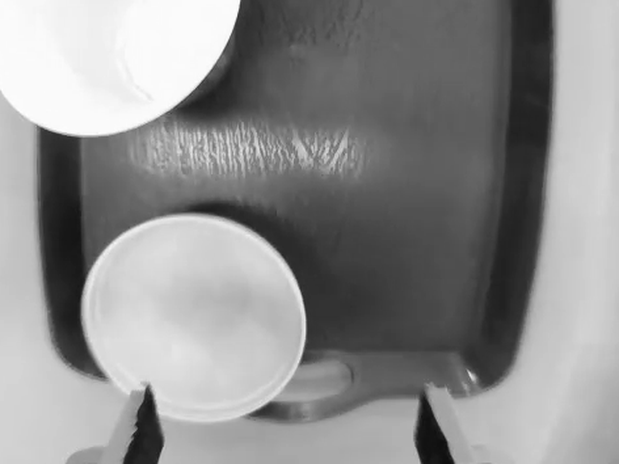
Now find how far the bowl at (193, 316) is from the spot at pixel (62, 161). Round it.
around 12 cm

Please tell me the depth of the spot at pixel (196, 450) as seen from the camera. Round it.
around 31 cm

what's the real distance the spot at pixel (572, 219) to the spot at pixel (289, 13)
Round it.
around 21 cm

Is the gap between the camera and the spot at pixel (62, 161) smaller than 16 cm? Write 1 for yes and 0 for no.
0

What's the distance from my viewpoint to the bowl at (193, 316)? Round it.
around 27 cm

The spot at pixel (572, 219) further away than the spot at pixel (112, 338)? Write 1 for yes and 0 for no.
1

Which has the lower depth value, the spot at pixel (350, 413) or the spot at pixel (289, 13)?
the spot at pixel (289, 13)

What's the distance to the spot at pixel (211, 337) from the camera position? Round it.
around 27 cm

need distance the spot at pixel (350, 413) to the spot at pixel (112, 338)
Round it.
around 16 cm

